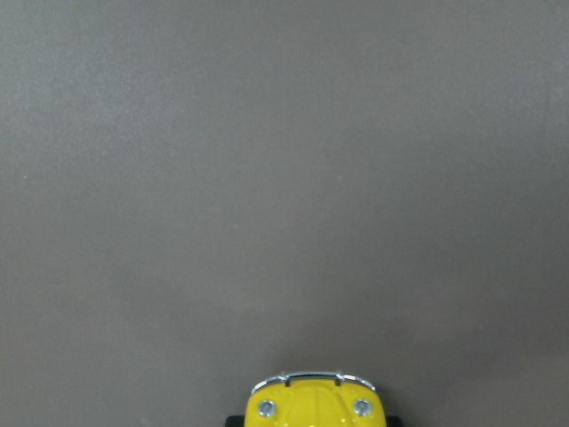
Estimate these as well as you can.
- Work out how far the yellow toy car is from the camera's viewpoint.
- about 136mm
